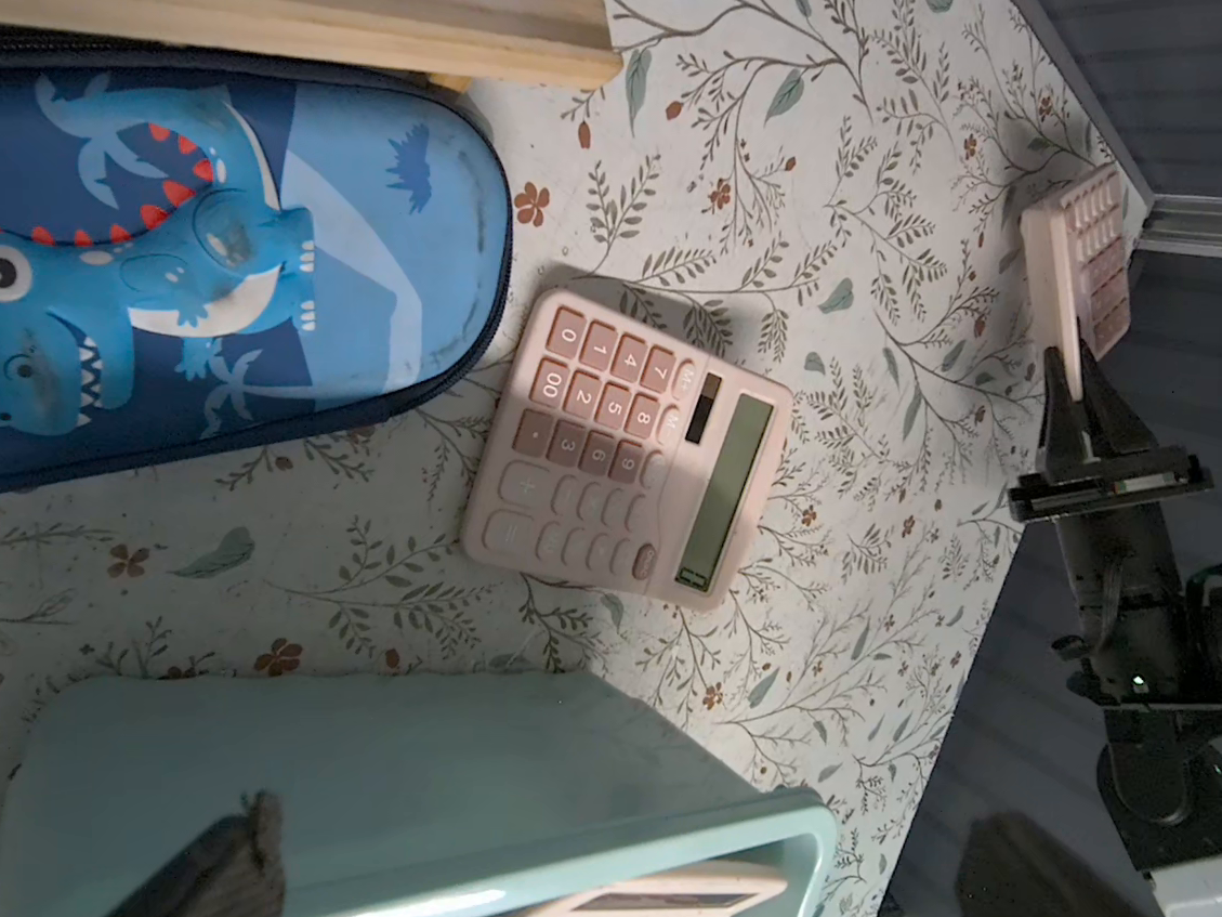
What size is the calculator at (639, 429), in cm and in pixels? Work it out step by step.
Real size ~ 11.7 cm
Endpoints: (588, 586), (670, 338)
Apparent size = sqrt((670 - 588)**2 + (586 - 338)**2) = 261 px
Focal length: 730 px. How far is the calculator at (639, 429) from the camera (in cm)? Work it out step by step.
Distance from the camera = focal length * real size / apparent size = 730 * 11.7 / 261 = 32.7 cm
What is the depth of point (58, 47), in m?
0.184
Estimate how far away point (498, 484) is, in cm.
31.5
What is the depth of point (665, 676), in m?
0.436
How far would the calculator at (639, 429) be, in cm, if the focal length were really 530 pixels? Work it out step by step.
Distance from the camera = focal length * real size / apparent size = 530 * 11.7 / 261 = 23.8 cm
